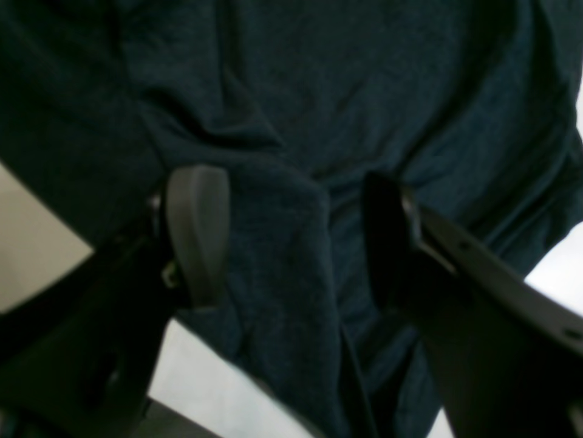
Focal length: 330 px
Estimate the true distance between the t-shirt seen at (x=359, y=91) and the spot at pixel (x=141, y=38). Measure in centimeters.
12.0 centimeters

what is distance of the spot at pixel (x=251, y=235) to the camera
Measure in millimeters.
171 millimeters

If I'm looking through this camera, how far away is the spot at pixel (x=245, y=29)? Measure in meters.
0.181 meters

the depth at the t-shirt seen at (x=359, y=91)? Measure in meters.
0.186 meters

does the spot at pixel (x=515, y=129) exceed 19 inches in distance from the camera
no

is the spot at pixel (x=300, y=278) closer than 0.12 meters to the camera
no

